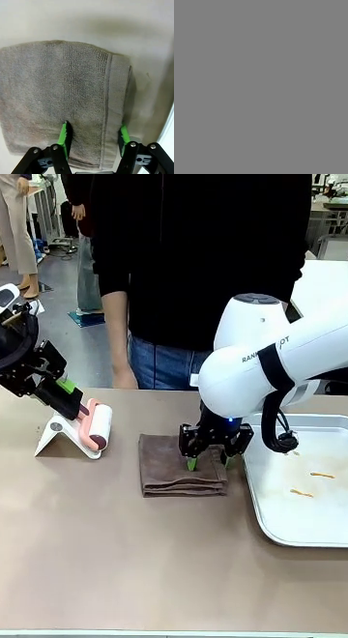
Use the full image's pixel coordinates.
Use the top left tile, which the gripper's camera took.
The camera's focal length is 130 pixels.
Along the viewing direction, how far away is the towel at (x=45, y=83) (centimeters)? Looks like 12.7 cm.
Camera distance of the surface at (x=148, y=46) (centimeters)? Maybe 11.8 cm.
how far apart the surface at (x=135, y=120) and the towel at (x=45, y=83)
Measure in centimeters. Approximately 10.8 cm.
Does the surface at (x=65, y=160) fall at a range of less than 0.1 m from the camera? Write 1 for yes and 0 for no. 1
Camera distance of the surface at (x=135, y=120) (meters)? It's 0.144 m away.
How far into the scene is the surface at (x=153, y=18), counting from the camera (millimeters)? Its depth is about 108 mm.
